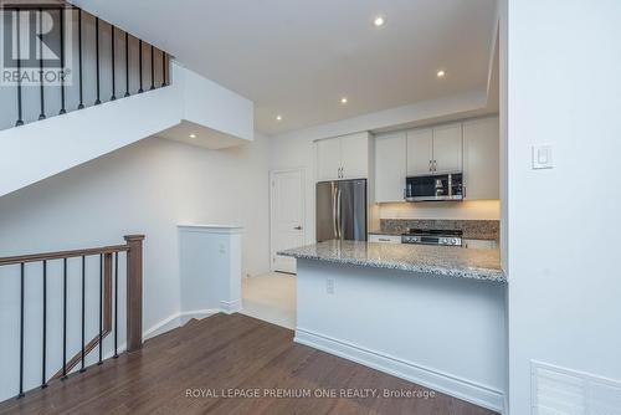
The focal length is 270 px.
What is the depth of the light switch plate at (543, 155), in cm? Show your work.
Edge pixels: (542, 144), (542, 169)
True size ~ 12.5 cm
Size in the image = 169 - 144 = 25 px
Distance from the camera = focal length * true size / size in the image = 270 * 12.5 / 25 = 135.0 cm
